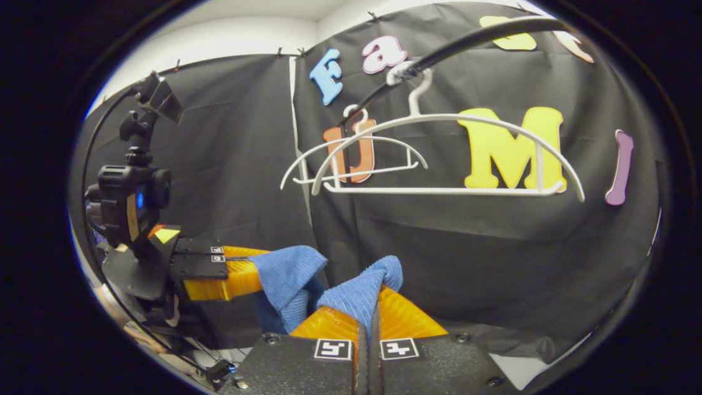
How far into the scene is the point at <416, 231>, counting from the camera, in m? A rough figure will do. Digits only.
0.72
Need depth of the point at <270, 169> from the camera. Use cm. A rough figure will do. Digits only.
99
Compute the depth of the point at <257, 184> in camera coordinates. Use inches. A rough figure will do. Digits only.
40
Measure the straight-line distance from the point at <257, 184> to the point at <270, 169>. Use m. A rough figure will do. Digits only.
0.13
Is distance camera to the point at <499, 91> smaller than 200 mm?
no
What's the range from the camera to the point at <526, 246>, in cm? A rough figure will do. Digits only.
45
